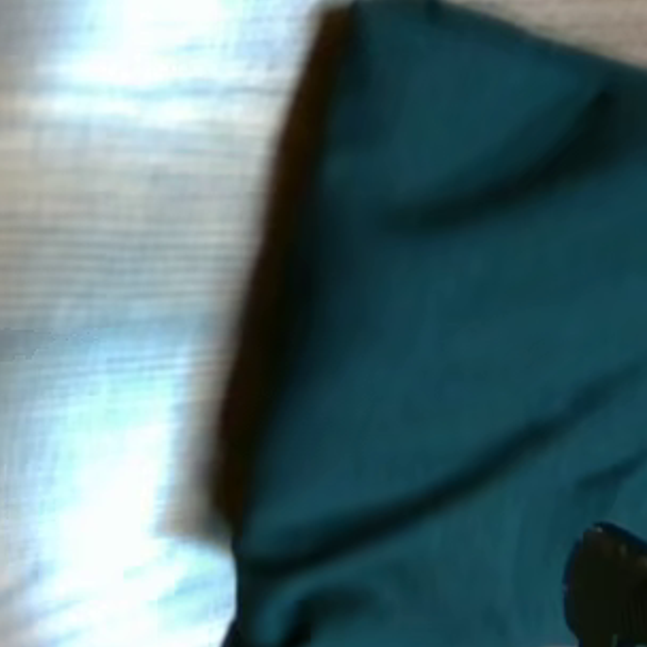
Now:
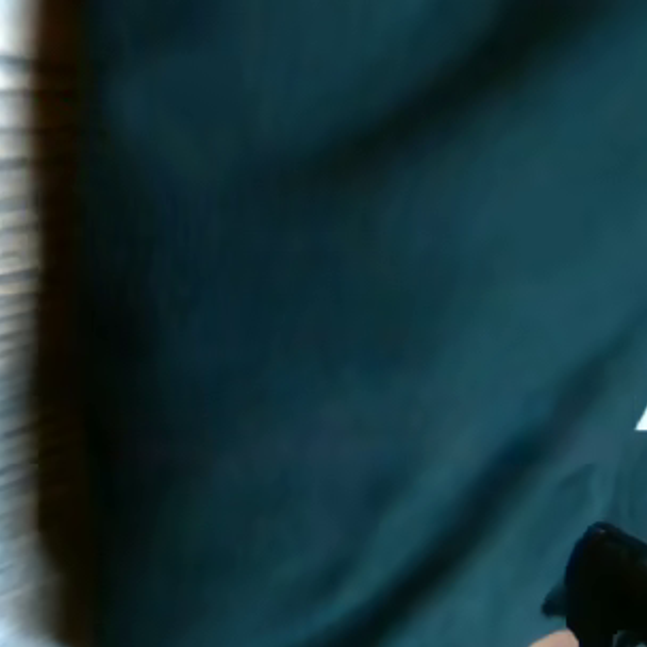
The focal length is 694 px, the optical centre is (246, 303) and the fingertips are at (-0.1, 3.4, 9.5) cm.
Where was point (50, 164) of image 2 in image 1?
[282, 197]
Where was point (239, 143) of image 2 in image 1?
[386, 205]
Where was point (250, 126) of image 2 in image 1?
[394, 197]
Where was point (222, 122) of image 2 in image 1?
[379, 192]
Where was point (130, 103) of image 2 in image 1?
[333, 173]
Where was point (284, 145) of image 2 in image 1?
[411, 212]
